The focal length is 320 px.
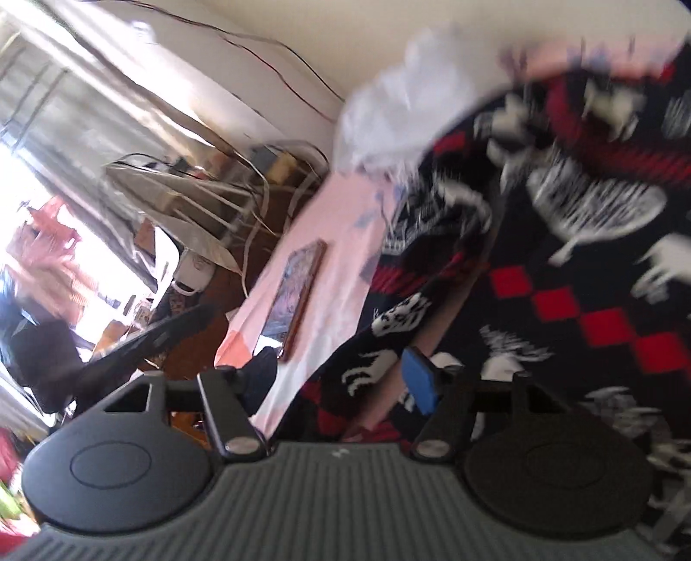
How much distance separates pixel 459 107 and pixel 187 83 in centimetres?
62.7

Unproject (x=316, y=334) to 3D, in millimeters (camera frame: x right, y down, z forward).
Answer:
(-16, 48, 268)

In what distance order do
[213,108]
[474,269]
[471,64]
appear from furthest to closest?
[213,108] > [471,64] > [474,269]

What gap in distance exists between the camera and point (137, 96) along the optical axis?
712 millimetres

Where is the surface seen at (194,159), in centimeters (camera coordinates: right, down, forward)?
(-39.5, -32.8, 80.4)

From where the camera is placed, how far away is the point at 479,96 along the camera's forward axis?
0.726 ft

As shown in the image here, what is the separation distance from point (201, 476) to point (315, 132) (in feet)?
2.29

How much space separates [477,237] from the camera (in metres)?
0.18

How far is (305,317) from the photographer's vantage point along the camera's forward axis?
0.30 meters

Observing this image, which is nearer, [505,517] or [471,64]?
[505,517]

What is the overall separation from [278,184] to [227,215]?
146 mm

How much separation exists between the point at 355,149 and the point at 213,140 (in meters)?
0.77

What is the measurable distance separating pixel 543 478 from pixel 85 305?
9.199 feet

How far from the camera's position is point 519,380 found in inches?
3.14

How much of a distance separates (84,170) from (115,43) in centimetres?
133.7

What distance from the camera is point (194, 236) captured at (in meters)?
0.67

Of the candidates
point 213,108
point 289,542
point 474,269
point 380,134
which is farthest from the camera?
point 213,108

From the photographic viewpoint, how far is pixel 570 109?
0.14 metres

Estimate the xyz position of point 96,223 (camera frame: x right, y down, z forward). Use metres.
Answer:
(-1.487, -0.329, 1.579)

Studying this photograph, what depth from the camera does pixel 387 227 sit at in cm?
26.5

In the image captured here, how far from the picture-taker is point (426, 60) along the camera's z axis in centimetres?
24.8

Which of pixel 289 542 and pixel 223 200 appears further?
pixel 223 200

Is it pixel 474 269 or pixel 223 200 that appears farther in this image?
pixel 223 200
